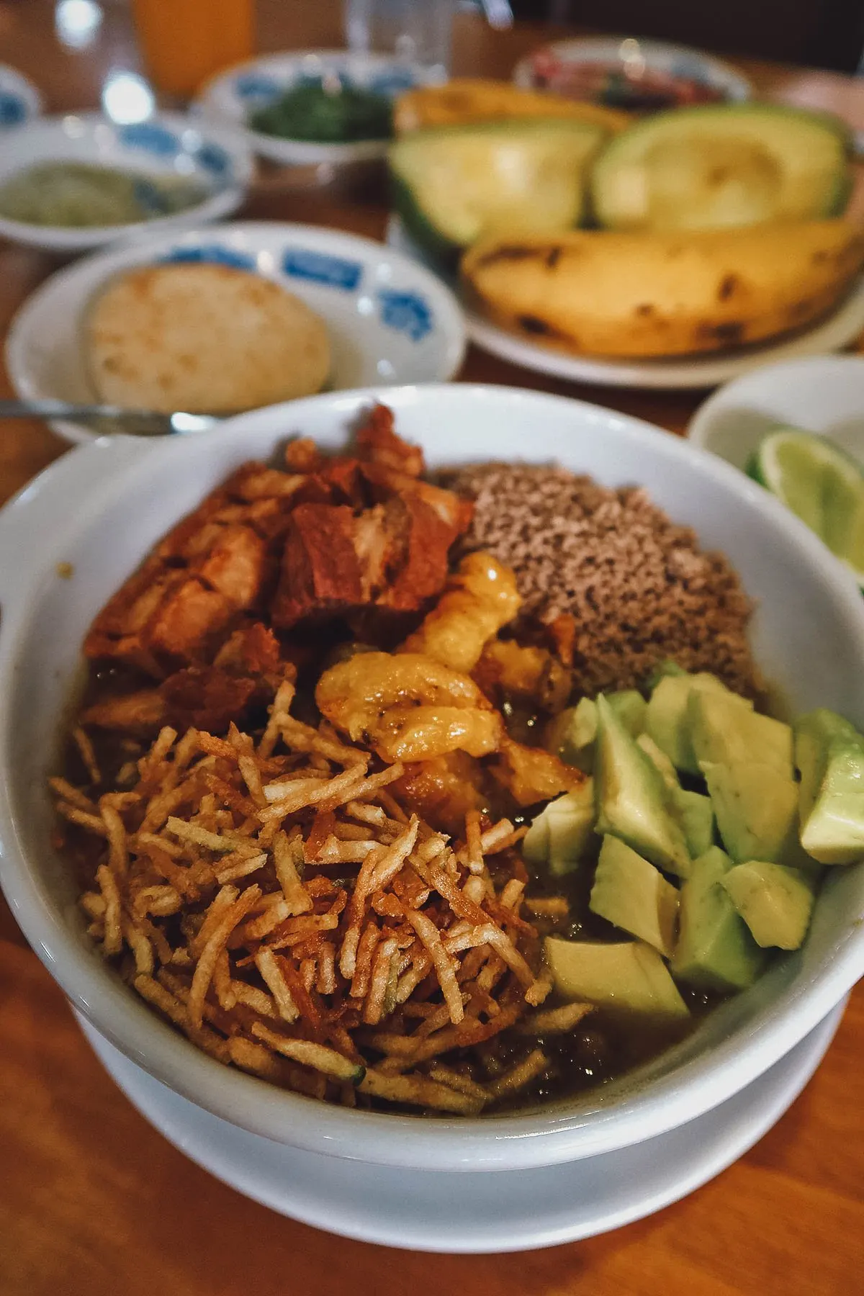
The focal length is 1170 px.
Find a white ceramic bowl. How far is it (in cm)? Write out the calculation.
Pixel: (635, 60)
Edge pixels: (521, 60), (749, 83)
Size in the image = sqrt((749 - 521)^2 + (83 - 60)^2) = 229 px
Physical size: about 13.6 cm
Distance from the camera = focal length * physical size / size in the image = 1170 * 13.6 / 229 = 69.5 cm
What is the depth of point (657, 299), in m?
0.428
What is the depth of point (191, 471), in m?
0.342
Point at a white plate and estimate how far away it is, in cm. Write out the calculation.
Pixel: (473, 1195)
Edge pixels: (167, 1138), (779, 1117)
Size in the image = sqrt((779 - 167)^2 + (1138 - 1117)^2) = 612 px
Physical size: about 13.3 cm
Distance from the camera = focal length * physical size / size in the image = 1170 * 13.3 / 612 = 25.4 cm
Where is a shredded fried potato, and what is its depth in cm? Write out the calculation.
Pixel: (312, 918)
Edge pixels: (52, 782), (546, 1062)
Size in the image = sqrt((546 - 52)^2 + (1062 - 782)^2) = 568 px
Physical size: about 13.0 cm
Distance from the camera = focal length * physical size / size in the image = 1170 * 13.0 / 568 = 26.8 cm
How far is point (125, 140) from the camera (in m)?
0.569
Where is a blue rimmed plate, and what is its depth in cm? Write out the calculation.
Pixel: (294, 73)
Edge pixels: (199, 109), (437, 78)
Size in the image = sqrt((437 - 199)^2 + (109 - 78)^2) = 240 px
Physical size: about 13.1 cm
Distance from the camera = focal length * physical size / size in the image = 1170 * 13.1 / 240 = 63.9 cm
